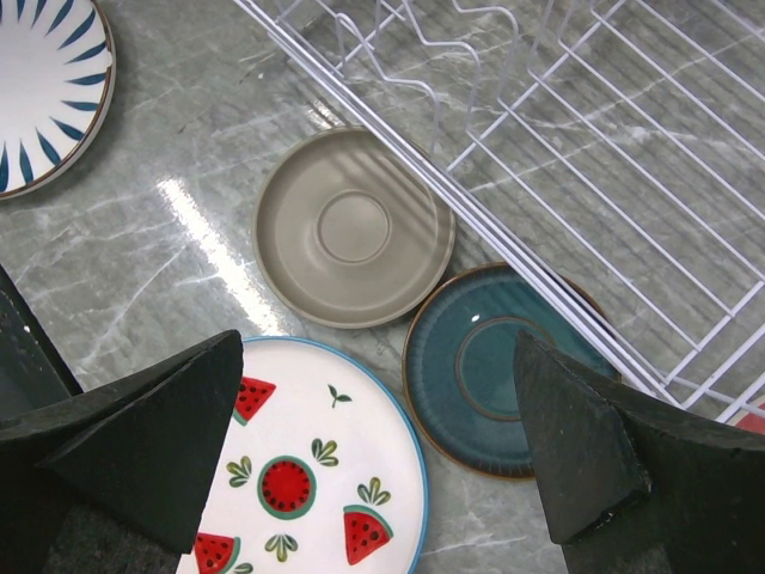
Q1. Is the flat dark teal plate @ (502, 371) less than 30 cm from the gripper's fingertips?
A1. Yep.

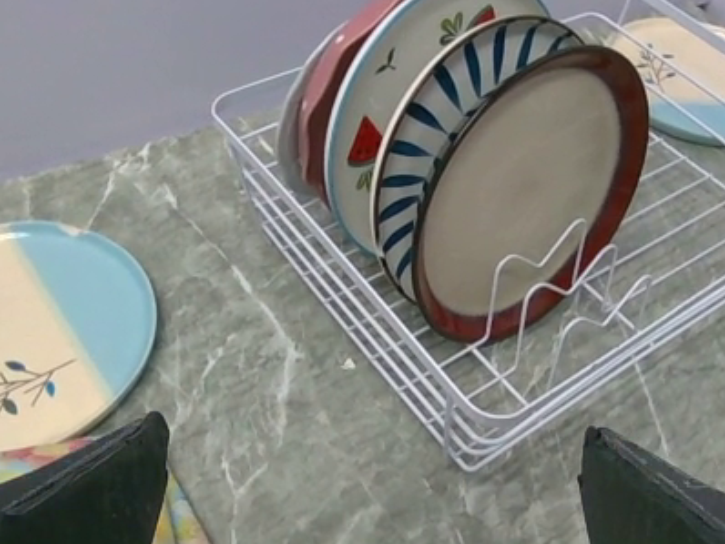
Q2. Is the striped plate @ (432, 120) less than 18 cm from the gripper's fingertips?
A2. Nope.

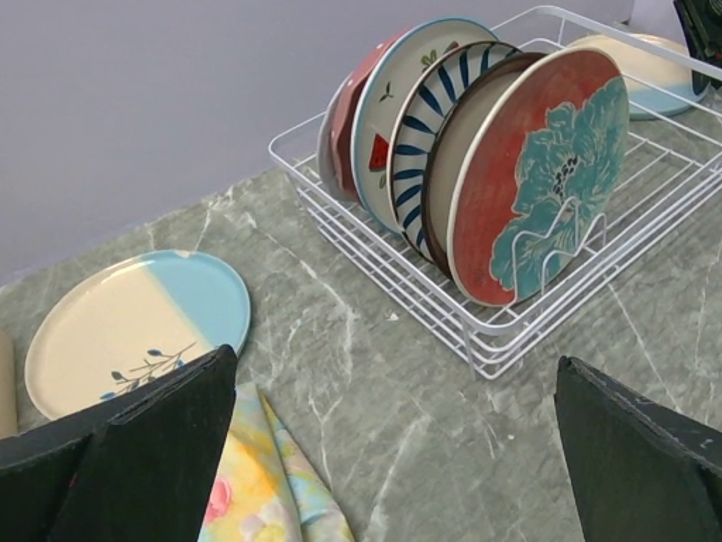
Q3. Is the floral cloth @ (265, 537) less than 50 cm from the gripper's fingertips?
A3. Yep.

